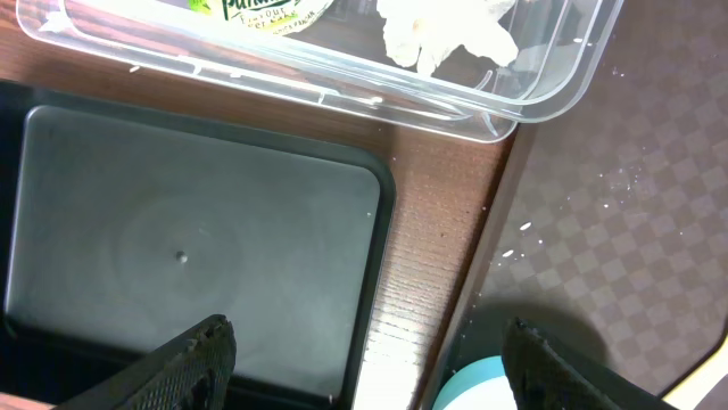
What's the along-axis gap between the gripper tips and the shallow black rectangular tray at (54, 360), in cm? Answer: 11
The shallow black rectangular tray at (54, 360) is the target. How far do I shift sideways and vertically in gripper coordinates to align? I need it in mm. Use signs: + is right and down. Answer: -219, 138
